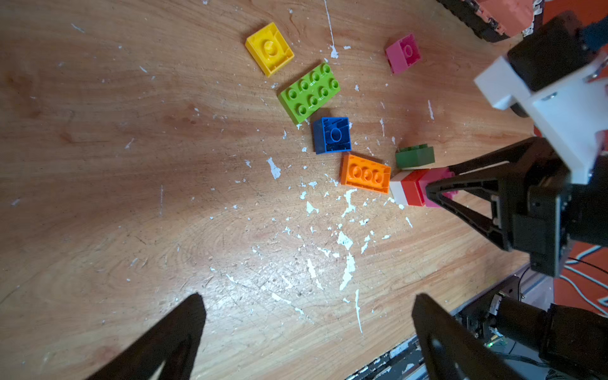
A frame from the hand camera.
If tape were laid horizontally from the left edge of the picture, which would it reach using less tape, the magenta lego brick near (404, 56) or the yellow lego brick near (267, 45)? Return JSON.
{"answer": "the yellow lego brick"}

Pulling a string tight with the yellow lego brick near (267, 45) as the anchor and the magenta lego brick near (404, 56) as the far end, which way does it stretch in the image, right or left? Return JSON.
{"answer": "right"}

